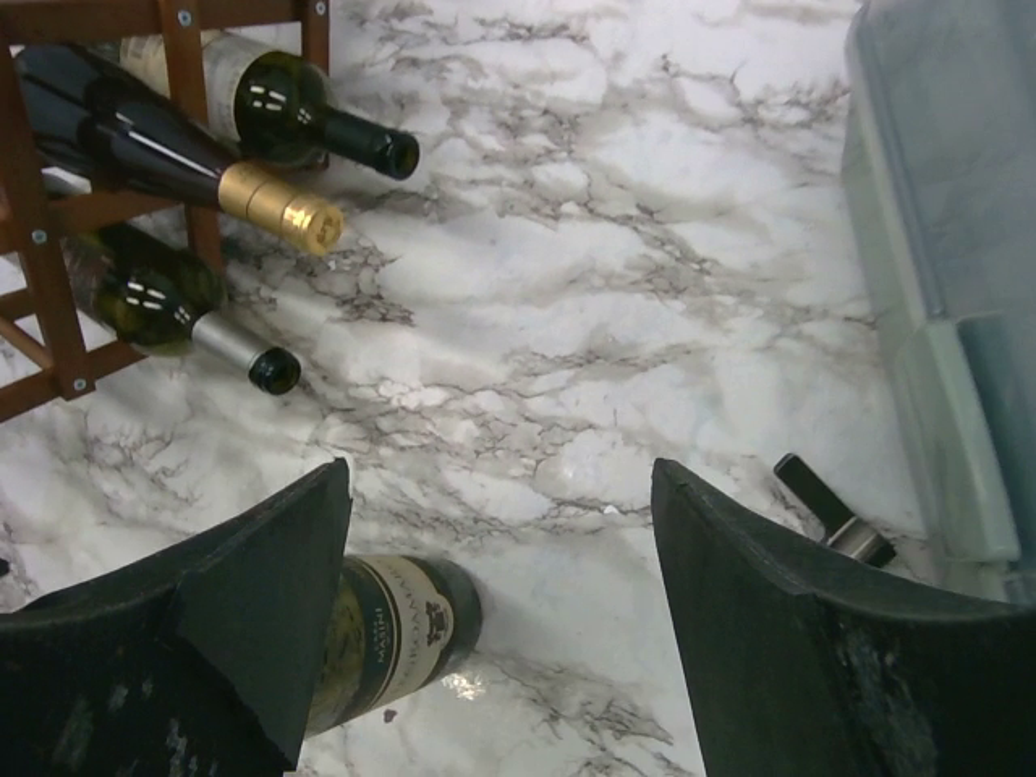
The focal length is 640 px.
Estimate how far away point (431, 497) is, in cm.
42.0
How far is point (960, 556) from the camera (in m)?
0.237
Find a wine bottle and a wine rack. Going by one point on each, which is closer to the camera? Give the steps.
Wine bottle: at (146, 290), depth ≈ 39.8 cm
Wine rack: at (34, 222), depth ≈ 35.4 cm
Comparison: 35.4 < 39.8
Closer to the camera: wine rack
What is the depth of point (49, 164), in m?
0.386
